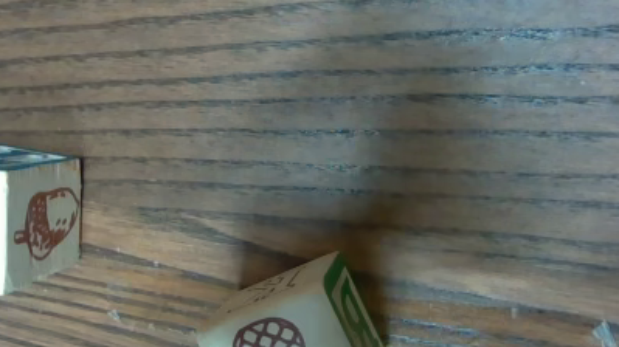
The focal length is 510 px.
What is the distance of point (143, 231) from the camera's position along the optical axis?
0.136m

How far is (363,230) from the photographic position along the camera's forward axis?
0.407ft

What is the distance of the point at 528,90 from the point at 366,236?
4.9cm

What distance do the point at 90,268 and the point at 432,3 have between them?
0.373ft

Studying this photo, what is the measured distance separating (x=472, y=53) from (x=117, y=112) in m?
0.089

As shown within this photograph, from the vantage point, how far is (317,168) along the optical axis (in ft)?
0.408

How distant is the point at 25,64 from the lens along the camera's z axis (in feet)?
0.446

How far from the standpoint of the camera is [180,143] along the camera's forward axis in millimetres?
130

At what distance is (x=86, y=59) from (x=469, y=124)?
0.323 ft

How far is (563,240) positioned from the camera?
0.116 meters

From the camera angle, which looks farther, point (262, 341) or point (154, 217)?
point (154, 217)

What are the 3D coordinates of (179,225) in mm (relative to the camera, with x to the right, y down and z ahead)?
(-35, 14, 133)

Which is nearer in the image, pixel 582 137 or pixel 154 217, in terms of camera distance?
pixel 582 137

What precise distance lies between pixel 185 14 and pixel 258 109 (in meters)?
0.030

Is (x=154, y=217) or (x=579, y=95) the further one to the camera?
(x=154, y=217)

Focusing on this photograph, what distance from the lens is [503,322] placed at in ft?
0.396

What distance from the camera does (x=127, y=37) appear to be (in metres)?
0.129

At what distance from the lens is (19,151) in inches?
5.23

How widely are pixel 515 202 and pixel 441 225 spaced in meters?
0.017

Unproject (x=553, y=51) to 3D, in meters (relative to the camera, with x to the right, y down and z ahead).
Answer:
(0.052, -0.026, 0.112)

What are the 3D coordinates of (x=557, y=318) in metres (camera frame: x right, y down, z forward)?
(0.058, 0.034, 0.118)
